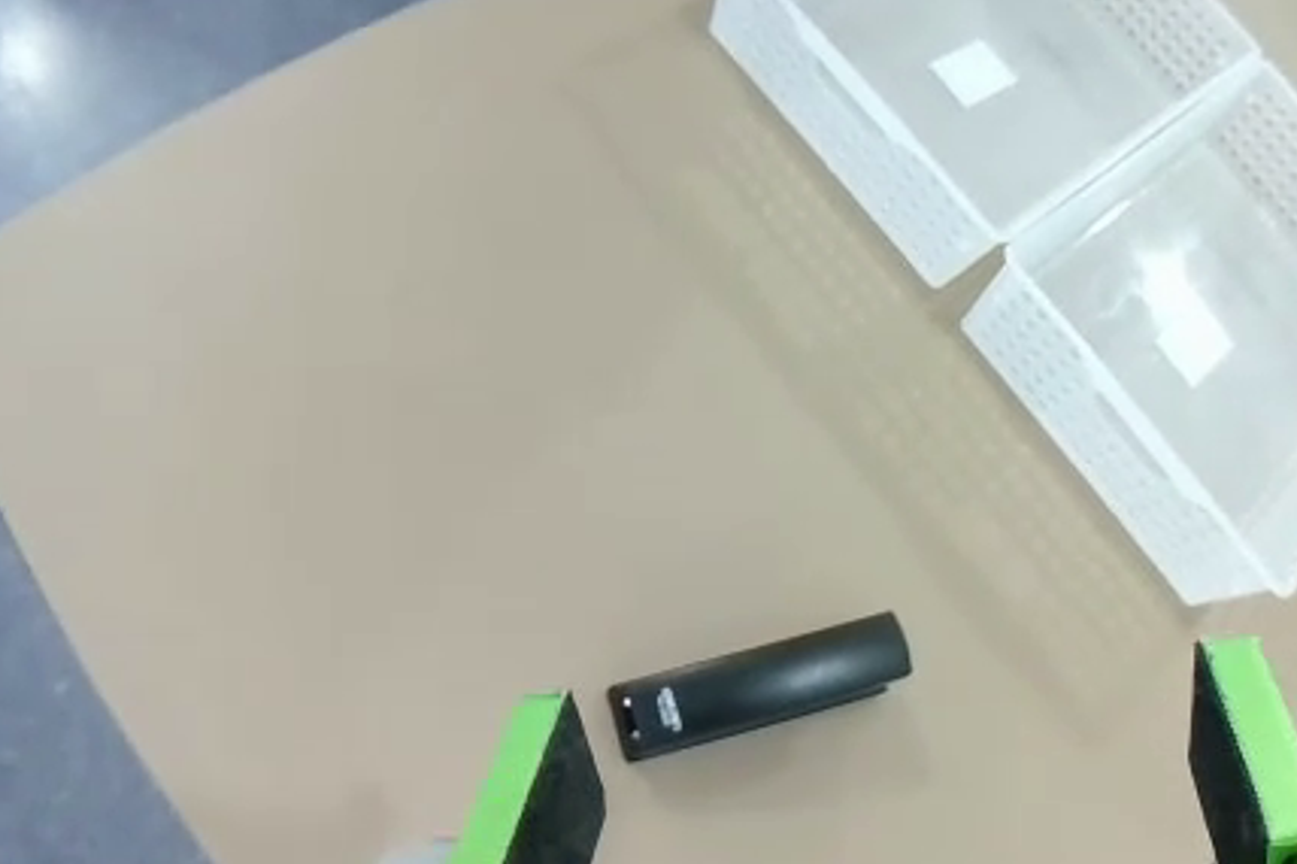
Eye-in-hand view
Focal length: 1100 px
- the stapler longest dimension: 4.8 inches
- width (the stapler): 1.2 inches
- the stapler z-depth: 16.3 inches
